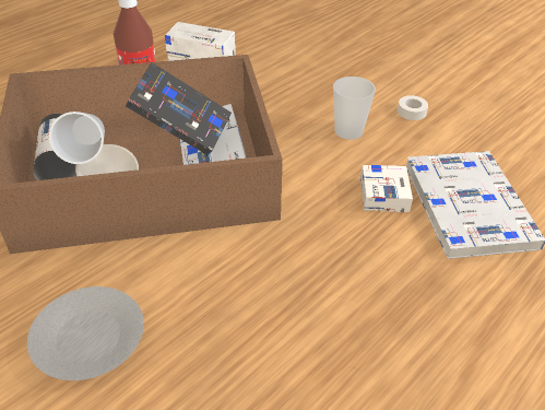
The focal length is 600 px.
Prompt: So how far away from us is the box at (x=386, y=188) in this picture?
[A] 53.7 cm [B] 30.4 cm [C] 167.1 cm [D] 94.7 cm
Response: [D] 94.7 cm

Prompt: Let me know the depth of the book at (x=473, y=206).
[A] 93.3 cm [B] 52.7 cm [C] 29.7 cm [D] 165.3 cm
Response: [A] 93.3 cm

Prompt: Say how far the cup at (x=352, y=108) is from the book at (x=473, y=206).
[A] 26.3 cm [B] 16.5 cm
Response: [A] 26.3 cm

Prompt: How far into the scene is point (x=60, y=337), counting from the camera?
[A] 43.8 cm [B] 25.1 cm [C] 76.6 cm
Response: [C] 76.6 cm

